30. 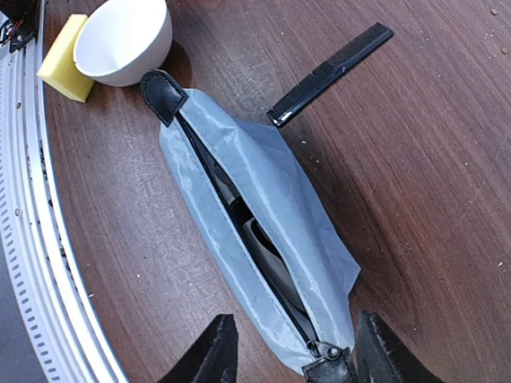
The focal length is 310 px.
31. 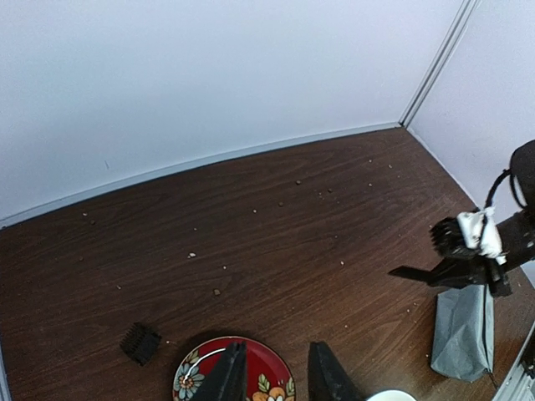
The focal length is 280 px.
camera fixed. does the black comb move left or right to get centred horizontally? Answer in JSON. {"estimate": "right"}
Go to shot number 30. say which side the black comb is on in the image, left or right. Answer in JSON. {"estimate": "right"}
